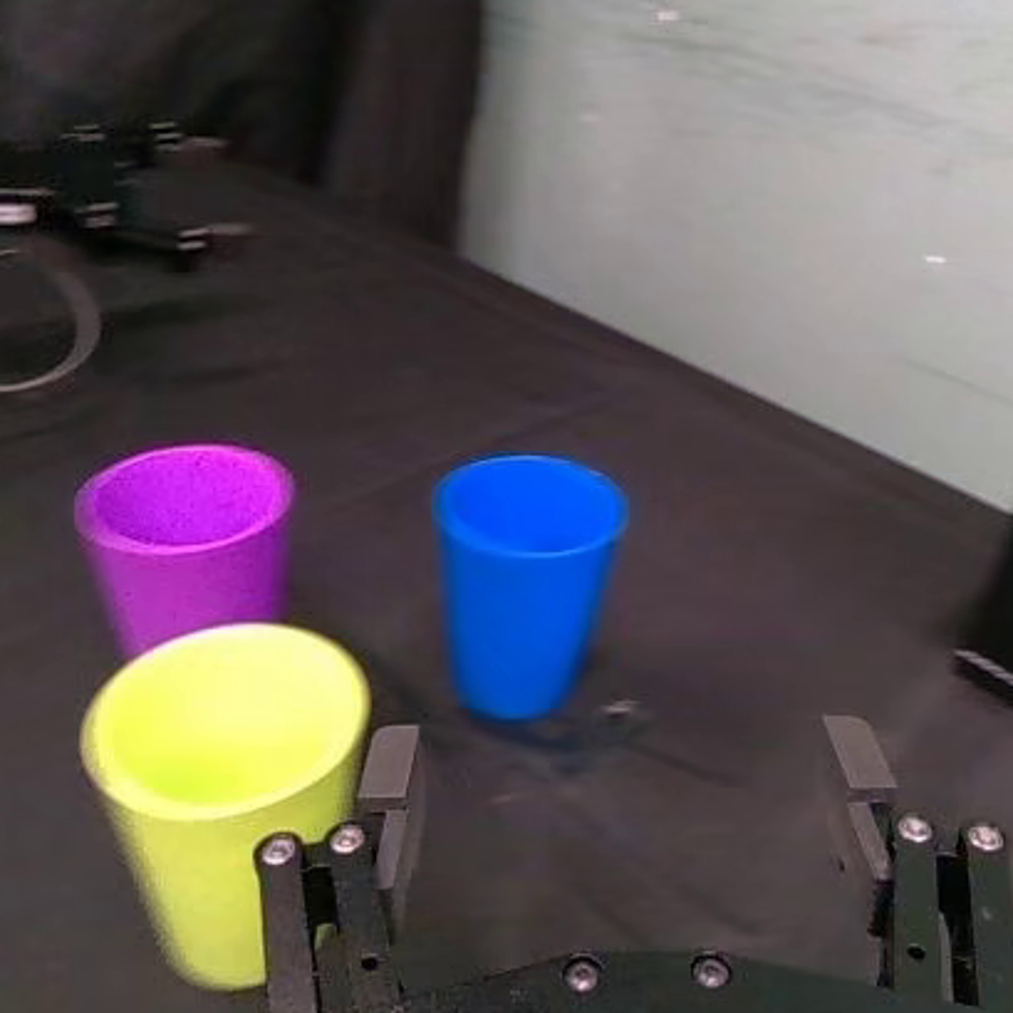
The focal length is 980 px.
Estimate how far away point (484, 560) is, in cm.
31.7
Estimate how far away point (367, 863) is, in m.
0.149
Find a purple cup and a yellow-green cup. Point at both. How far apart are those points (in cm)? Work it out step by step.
Purple cup: pixel (179, 523), depth ≈ 35.4 cm
Yellow-green cup: pixel (221, 741), depth ≈ 26.7 cm
Difference across the image ≈ 7.0 cm
Depth difference = 35.4 - 26.7 = 8.7 cm
Total distance = √(difference across the image² + depth difference²) = √(7.0² + 8.7²) = 11.2 cm
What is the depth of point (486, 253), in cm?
118.9
